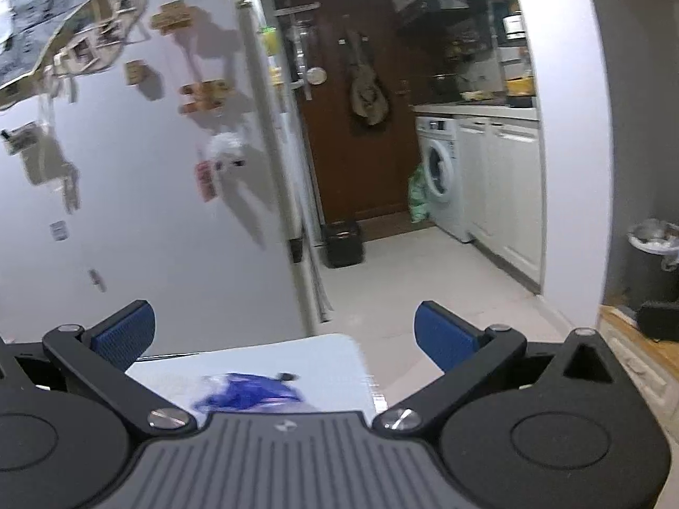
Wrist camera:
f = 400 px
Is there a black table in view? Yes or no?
no

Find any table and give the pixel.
(338, 361)

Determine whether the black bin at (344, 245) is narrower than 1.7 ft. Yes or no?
yes

